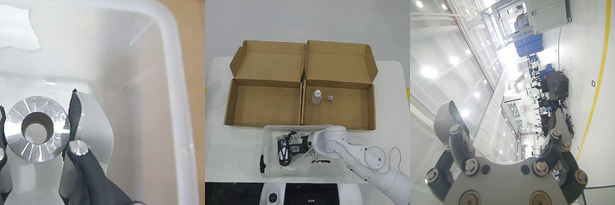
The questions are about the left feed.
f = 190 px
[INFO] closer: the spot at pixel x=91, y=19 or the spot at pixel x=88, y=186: The spot at pixel x=88, y=186.
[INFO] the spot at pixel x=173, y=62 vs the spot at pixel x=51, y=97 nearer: The spot at pixel x=173, y=62.
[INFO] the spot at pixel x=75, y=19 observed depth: 4.6 inches.
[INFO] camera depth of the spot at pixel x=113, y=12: 4.6 inches.
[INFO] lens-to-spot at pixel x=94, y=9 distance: 4.4 inches.
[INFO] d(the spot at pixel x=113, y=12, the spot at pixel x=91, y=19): 0.5 inches.
